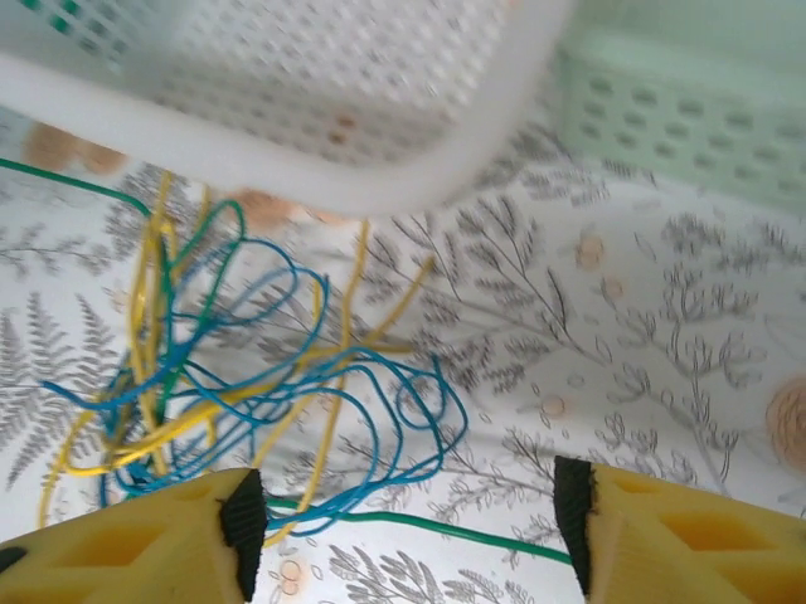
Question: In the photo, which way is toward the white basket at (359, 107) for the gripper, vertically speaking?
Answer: up

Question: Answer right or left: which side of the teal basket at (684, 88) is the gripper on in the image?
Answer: left

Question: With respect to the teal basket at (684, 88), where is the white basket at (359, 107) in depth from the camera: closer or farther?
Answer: farther

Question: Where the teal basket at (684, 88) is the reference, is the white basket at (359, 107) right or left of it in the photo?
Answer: left

